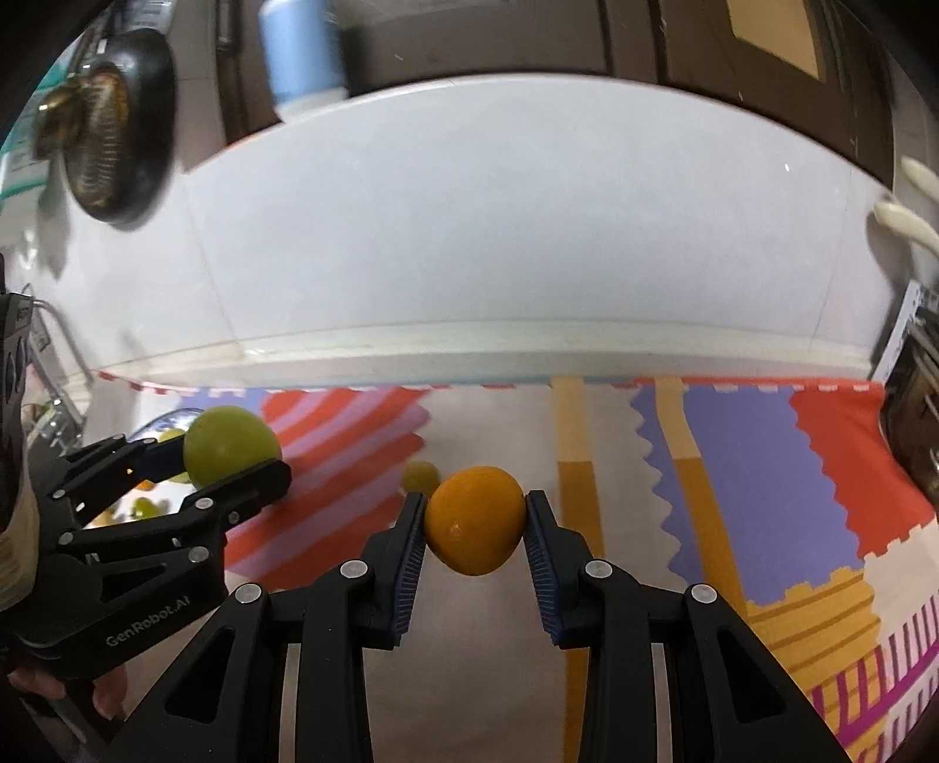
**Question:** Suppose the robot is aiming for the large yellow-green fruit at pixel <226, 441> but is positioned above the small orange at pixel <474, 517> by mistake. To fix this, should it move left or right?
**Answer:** left

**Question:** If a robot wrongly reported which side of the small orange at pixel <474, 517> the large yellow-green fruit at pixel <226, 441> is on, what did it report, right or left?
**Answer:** right

